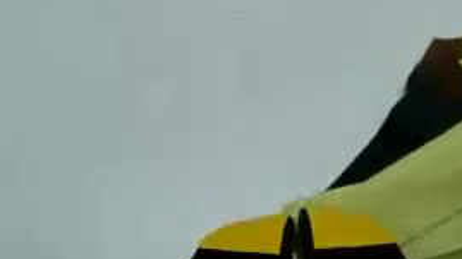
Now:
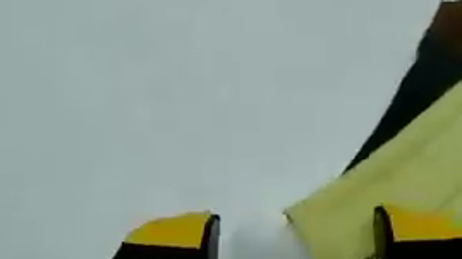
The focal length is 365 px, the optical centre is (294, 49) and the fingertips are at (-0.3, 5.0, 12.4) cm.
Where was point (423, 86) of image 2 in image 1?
[410, 120]
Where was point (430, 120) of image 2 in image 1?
[420, 161]
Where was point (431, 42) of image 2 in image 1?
[420, 78]
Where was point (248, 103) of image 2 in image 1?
[244, 113]
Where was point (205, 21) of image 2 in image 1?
[211, 26]
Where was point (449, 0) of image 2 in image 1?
[440, 38]
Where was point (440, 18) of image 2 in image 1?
[430, 55]
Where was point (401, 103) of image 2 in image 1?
[383, 132]
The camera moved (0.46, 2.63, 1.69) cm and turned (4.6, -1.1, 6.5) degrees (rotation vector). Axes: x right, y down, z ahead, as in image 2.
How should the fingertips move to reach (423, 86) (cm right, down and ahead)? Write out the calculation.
Match in image 1: (410, 120)
Lens distortion: small
Corrected for the turn = (410, 120) rotated by (-4.6, 1.1, -6.5) degrees = (429, 137)
Parallax in y = 137 − 86 = 51 px
Pixels from centre = 137 − 49 = 88 px
Depth = (focal length × move down − pixels from centre × move ahead) / parallax = (365 × 2.63 − 88 × 1.69) / 51 = (959.95 − 148.72) / 51 = 811.23 / 51 = 15.9 cm
Right of the camera ≈ 5.9 cm
Down from the camera ≈ 1.7 cm
Offset = (right, down, depth) − fingertips = (5.9, 1.7, 15.9) − (-0.3, 5.0, 12.4) = (6.2, -3.3, 3.5) cm
Between the fingers? no
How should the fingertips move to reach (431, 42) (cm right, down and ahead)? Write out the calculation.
Match in image 1: (420, 78)
Lens distortion: small
Corrected for the turn = (420, 78) rotated by (-4.6, 1.1, -6.5) degrees = (433, 93)
Parallax in y = 93 − 42 = 51 px
Pixels from centre = 93 − 49 = 44 px
Depth = (focal length × move down − pixels from centre × move ahead) / parallax = (365 × 2.63 − 44 × 1.69) / 51 = (959.95 − 74.36) / 51 = 885.59 / 51 = 17.4 cm
Right of the camera ≈ 6.9 cm
Down from the camera ≈ -0.4 cm
Offset = (right, down, depth) − fingertips = (6.9, -0.4, 17.4) − (-0.3, 5.0, 12.4) = (7.2, -5.4, 5.0) cm
Between the fingers? no
